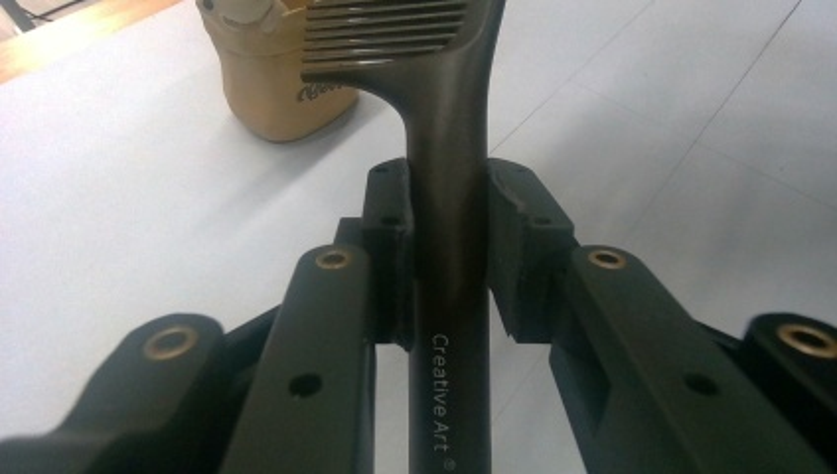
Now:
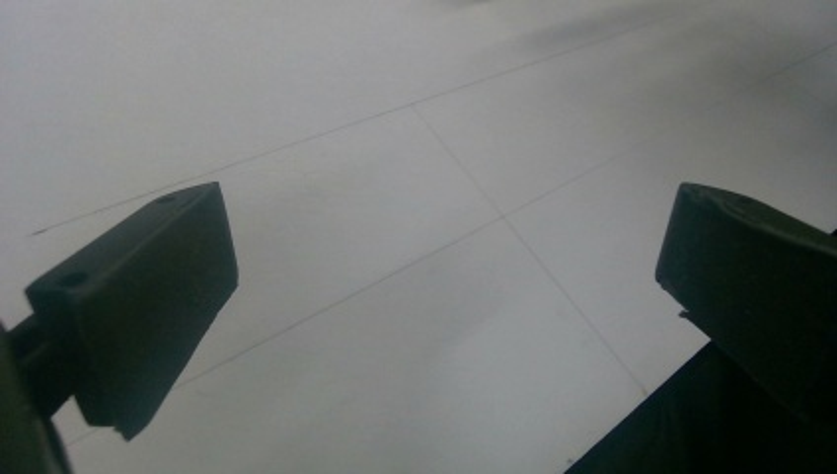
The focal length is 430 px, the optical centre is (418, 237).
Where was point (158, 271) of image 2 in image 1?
on the gripper
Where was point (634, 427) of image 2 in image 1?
out of view
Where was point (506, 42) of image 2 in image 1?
[332, 240]
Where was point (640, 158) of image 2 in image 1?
[545, 382]
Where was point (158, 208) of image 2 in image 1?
on the gripper
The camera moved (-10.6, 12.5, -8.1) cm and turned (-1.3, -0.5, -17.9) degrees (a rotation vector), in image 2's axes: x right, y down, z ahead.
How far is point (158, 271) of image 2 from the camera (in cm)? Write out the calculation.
In image 1: it moves with the camera, so can't triangulate
Depth ≈ 6.9 cm
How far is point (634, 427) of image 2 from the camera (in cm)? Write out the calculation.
In image 1: out of view, so can't triangulate
Depth ≈ 18.3 cm
